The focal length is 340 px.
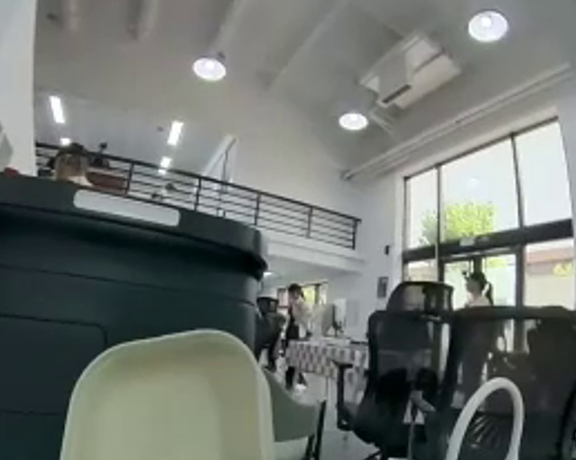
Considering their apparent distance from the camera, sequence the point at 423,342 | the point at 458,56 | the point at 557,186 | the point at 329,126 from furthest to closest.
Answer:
the point at 329,126 → the point at 458,56 → the point at 557,186 → the point at 423,342

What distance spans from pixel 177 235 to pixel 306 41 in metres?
6.65

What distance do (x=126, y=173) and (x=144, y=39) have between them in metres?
2.57

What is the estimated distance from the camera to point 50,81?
515.3 centimetres

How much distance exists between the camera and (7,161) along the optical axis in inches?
74.14

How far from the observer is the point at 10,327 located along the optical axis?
0.33 metres

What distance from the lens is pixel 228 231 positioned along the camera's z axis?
456mm

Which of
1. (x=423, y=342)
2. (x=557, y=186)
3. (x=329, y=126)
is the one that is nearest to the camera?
(x=423, y=342)

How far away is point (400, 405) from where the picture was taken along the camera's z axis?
1399 mm

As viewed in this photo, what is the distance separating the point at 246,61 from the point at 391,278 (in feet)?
18.03

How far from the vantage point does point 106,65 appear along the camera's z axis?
5606 millimetres

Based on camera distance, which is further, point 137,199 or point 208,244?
point 208,244

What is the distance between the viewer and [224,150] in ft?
23.20

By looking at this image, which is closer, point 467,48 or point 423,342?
point 423,342

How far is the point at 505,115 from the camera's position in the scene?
5.16 metres

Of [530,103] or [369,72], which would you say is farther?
[369,72]

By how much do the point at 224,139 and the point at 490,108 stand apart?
4.98 m

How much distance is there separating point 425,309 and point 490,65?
5648 millimetres

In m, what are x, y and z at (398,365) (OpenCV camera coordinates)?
(0.533, 0.624, 1.464)

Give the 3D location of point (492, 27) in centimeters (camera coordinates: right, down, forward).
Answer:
(282.8, -294.7, 419.6)

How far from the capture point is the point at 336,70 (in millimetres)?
6719

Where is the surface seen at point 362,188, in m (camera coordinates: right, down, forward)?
(1.895, -1.080, 8.629)

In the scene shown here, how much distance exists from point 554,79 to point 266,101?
5.29m
